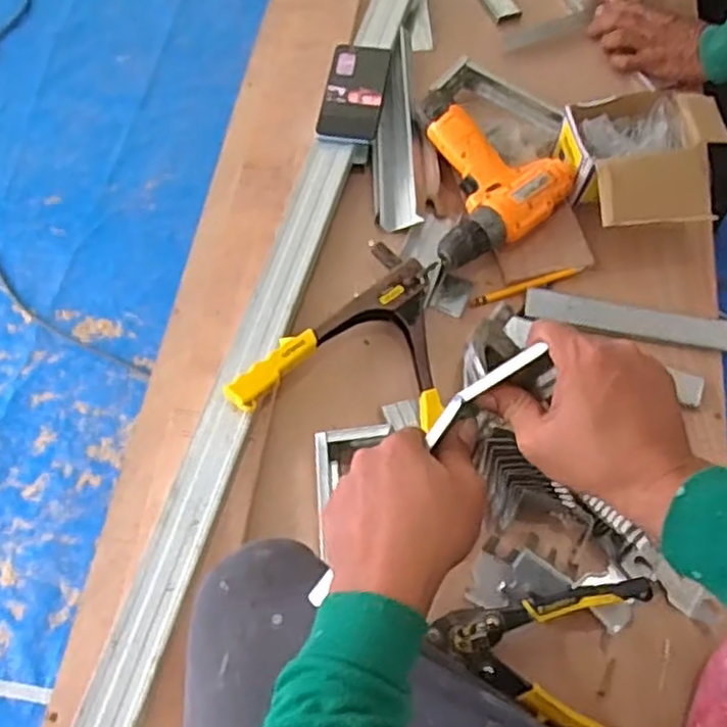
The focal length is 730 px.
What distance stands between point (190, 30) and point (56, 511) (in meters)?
1.366

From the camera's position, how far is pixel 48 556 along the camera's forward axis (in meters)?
1.387

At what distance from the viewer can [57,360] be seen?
5.141 ft

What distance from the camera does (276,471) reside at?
2.361 ft

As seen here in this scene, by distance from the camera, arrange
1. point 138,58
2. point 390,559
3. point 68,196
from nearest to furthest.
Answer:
1. point 390,559
2. point 68,196
3. point 138,58

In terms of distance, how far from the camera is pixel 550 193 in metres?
0.817

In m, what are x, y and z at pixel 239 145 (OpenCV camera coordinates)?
(-0.153, -0.269, 0.898)

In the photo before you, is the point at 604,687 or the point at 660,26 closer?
the point at 604,687

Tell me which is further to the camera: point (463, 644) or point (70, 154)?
point (70, 154)

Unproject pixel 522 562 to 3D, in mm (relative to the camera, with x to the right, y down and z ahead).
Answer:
(147, 184, 672)

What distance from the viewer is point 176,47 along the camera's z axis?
6.547ft

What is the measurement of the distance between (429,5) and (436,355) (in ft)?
1.836

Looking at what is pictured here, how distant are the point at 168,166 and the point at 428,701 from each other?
1.598 m

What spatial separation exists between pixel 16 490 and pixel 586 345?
1.307 metres

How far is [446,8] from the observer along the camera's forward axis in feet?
3.359

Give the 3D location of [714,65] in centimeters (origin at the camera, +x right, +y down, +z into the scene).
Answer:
(44.4, -37.7, 92.0)

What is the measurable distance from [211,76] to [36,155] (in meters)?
0.501

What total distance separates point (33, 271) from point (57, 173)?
30.2 cm

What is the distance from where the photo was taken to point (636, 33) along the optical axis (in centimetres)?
95.1

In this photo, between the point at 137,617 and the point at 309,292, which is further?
the point at 309,292

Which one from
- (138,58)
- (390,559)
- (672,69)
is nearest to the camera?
(390,559)

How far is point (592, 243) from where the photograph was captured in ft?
2.781

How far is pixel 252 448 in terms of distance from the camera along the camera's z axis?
724 mm
